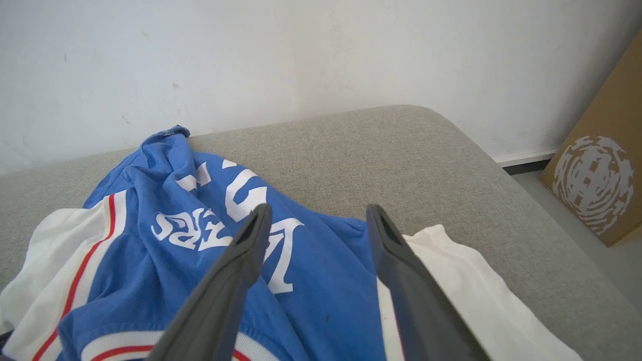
Operator: Depth reading at the blue cloth seen at (321,260)?
(A) 0.088 m (B) 0.183 m
Robot: B
Operator: Depth reading at the white wall seen at (301,50)?
(A) 0.808 m (B) 0.429 m (C) 2.873 m (D) 1.524 m
Robot: B
Operator: Depth reading at the point at (288,14)?
(A) 0.390 m (B) 0.242 m
Robot: A
Operator: Depth reading at the cardboard box seen at (597,186)?
(A) 1.896 m (B) 1.245 m (C) 0.537 m (D) 0.818 m
Robot: C
Operator: Depth reading at the point at (340,28)?
(A) 0.093 m (B) 0.196 m (C) 0.867 m (D) 0.412 m
Robot: D
Operator: Depth reading at the point at (485,223)?
(A) 0.485 m (B) 0.231 m
Robot: B
Operator: Which object has the greater depth, the point at (550,207) or the point at (408,313)?
(A) the point at (550,207) (B) the point at (408,313)
Robot: A
